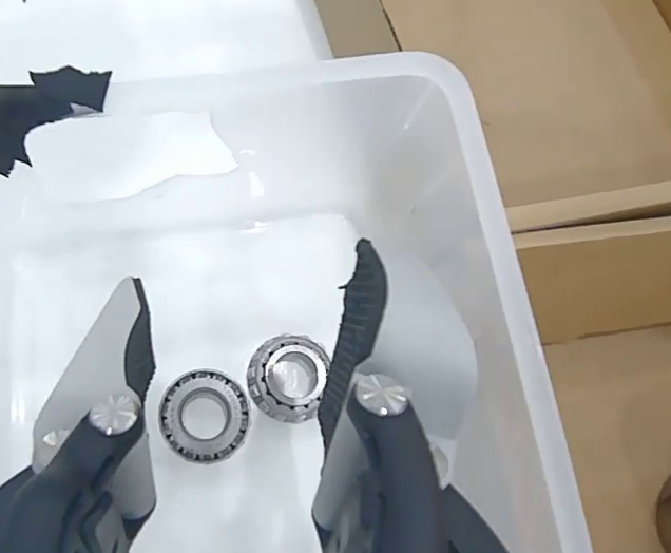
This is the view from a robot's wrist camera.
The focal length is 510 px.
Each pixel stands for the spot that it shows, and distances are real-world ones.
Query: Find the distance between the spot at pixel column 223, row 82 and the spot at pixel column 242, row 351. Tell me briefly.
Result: roughly 0.118 m
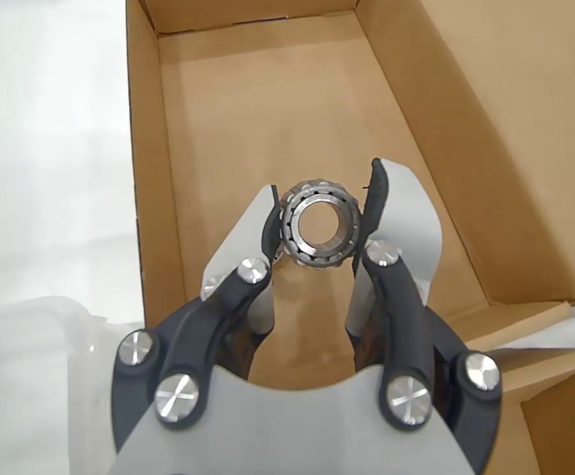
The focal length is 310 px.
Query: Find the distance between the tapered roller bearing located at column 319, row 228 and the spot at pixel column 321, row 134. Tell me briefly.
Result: roughly 0.079 m
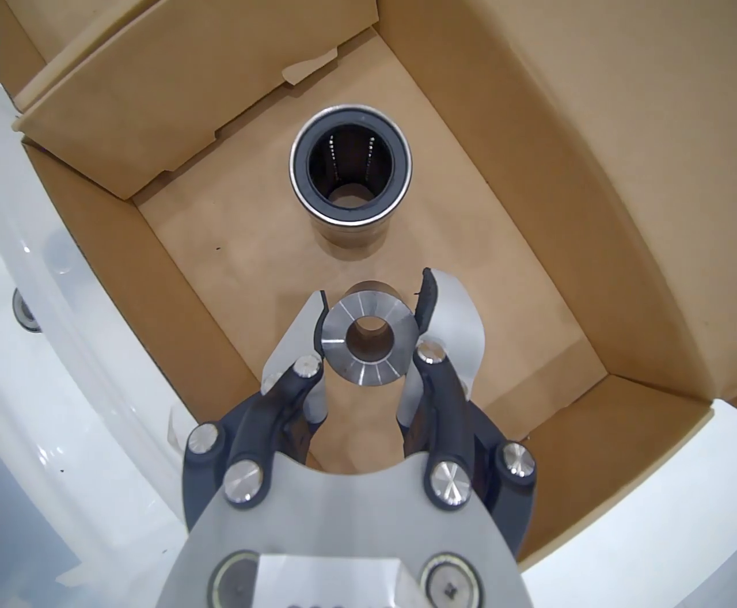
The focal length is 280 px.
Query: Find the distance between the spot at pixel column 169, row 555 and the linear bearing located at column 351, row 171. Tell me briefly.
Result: roughly 0.300 m
